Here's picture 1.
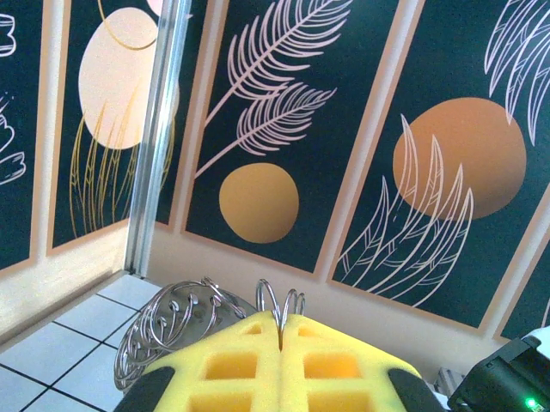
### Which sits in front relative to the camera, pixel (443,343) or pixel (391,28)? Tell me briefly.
Should be pixel (391,28).

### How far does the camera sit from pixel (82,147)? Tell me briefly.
Its depth is about 56.3 centimetres.

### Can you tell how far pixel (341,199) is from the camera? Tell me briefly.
The camera is 69.2 centimetres from pixel (341,199).

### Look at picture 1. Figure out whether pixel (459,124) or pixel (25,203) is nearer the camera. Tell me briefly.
Should be pixel (25,203).

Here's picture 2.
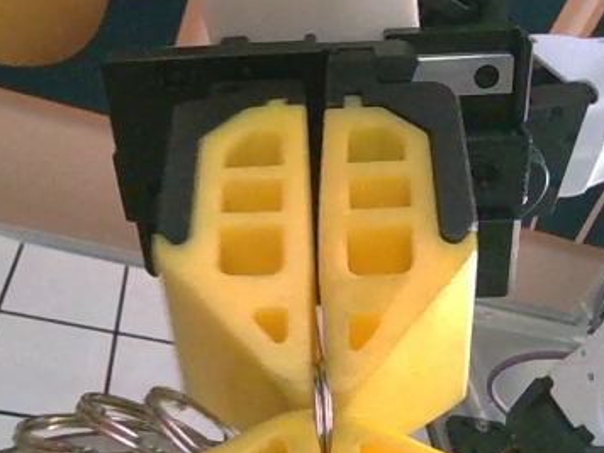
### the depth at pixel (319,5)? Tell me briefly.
That's 15.4 centimetres.

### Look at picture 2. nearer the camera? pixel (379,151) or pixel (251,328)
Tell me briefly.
Closer: pixel (251,328)

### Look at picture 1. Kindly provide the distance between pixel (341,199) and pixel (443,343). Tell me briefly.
I get 37.7 centimetres.

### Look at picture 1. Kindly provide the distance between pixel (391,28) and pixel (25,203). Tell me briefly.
About 65.9 centimetres, straight-line.

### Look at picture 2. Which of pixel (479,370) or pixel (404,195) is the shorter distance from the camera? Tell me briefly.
That would be pixel (404,195).

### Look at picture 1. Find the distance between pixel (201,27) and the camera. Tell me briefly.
Somewhere near 67.0 centimetres.

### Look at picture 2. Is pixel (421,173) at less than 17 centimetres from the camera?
yes

